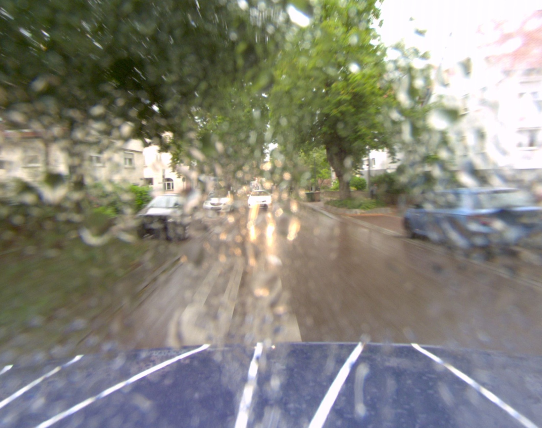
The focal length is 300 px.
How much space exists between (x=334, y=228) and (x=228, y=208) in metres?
8.07

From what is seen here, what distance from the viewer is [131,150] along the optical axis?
24.5m

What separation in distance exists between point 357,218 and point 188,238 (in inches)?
343

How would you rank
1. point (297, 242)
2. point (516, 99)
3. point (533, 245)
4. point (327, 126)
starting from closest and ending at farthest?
point (533, 245)
point (297, 242)
point (327, 126)
point (516, 99)

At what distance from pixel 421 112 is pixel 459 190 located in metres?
4.95

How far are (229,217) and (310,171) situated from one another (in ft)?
64.5

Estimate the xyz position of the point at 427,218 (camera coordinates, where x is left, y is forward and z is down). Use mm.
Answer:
(-3995, 7924, 106)

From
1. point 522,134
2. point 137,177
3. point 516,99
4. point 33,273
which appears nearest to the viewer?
point 33,273

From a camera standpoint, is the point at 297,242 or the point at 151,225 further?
the point at 297,242

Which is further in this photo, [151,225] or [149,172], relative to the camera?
[149,172]

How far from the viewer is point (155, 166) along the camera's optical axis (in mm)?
39760

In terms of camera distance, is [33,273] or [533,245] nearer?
[33,273]

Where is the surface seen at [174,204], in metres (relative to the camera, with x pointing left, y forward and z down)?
(3.74, 11.54, -0.38)

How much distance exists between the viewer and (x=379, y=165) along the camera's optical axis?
3402cm

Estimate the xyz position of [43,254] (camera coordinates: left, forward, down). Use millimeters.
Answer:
(5819, 7573, 1013)

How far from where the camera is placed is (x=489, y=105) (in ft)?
55.4

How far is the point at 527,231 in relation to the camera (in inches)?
234

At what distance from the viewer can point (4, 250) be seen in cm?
507

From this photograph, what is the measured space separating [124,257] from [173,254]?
60.7 inches

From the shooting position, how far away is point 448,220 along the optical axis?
6.93 meters

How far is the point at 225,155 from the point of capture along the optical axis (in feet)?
87.4

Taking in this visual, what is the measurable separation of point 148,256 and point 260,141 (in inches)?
781

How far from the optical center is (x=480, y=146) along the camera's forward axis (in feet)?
59.3
